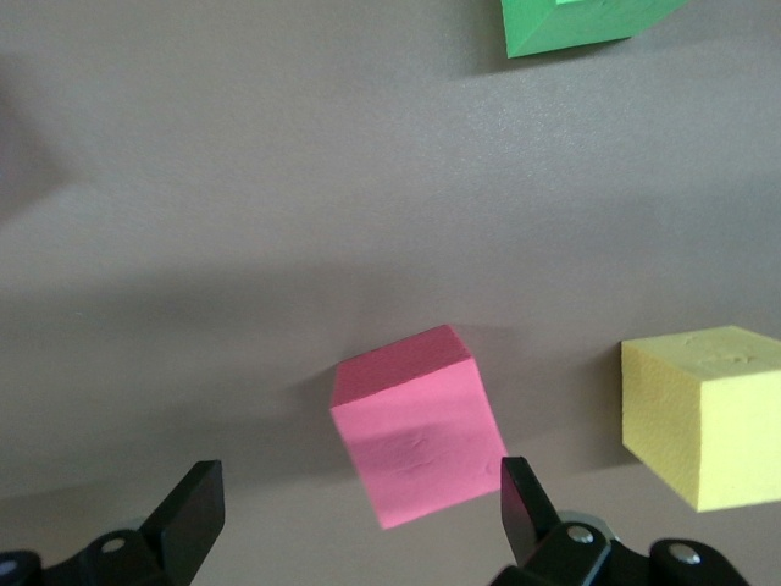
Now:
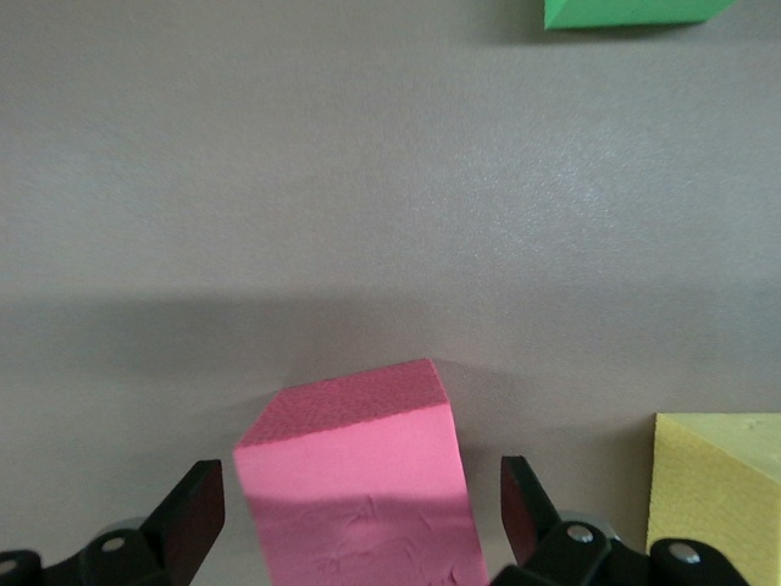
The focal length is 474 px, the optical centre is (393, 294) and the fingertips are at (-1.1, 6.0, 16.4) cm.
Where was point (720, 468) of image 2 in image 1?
[664, 374]
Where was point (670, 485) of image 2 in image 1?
[634, 391]
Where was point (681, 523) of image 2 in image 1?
[643, 417]
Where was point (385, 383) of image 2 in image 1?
[421, 348]
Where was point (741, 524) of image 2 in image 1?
[678, 410]
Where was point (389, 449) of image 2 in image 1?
[436, 394]
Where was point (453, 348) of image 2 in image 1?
[464, 314]
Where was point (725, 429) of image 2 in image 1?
[669, 346]
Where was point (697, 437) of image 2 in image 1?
[648, 355]
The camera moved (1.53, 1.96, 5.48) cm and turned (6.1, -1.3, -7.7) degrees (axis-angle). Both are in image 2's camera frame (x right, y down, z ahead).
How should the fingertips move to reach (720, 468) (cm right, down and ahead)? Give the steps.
Match in image 1: (664, 374)
Lens distortion: small
With the camera's turn undone = (664, 374) rotated by (-6.1, 1.3, 7.7) degrees = (669, 467)
Parallax in x = 669 - 720 = -51 px
Pixels from centre = 669 - 393 = 276 px
Depth = (focal length · move right - pixels from centre · move ahead) / parallax = (474 · 1.53 - 276 · 5.48) / (-51) = (725.22 - 1512.48) / (-51) = -787.26 / (-51) = 15.4 cm
Right of the camera ≈ 10.8 cm
Down from the camera ≈ 5.7 cm
From the fingertips = (right, down, depth) - fingertips = (10.8, 5.7, 15.4) - (-1.1, 6.0, 16.4) = (11.9, -0.3, -1.0) cm
Between the fingers? no
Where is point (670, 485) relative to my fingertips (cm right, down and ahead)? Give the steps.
Match in image 1: (634, 391)
Lens distortion: small
With the camera's turn undone = (634, 391) rotated by (-6.1, 1.3, 7.7) degrees = (636, 480)
Parallax in x = 636 - 670 = -34 px
Pixels from centre = 636 - 393 = 243 px
Depth = (focal length · move right - pixels from centre · move ahead) / parallax = (474 · 1.53 - 243 · 5.48) / (-34) = (725.22 - 1331.64) / (-34) = -606.42 / (-34) = 17.8 cm
Right of the camera = (x - centre x) · depth / focal length = (670 - 393) · 17.8 / 474 = 10.4 cm
Down from the camera = (y - centre y) · depth / focal length = (485 - 294) · 17.8 / 474 = 7.2 cm
From the fingertips = (right, down, depth) - fingertips = (10.4, 7.2, 17.8) - (-1.1, 6.0, 16.4) = (11.5, 1.2, 1.4) cm
Between the fingers? no
